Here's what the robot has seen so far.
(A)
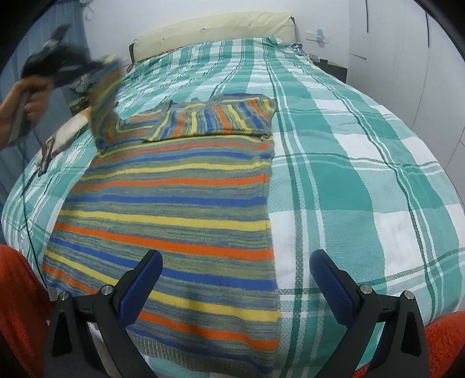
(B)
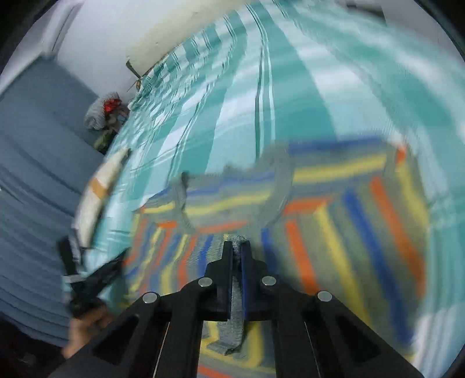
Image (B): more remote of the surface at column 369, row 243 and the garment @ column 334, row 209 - the garment @ column 334, row 209
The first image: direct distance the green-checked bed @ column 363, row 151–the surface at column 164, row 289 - 34 centimeters
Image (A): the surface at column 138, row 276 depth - 8 centimeters
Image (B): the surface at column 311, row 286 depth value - 11 centimeters
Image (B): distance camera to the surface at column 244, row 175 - 19 centimeters
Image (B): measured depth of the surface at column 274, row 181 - 17 centimeters
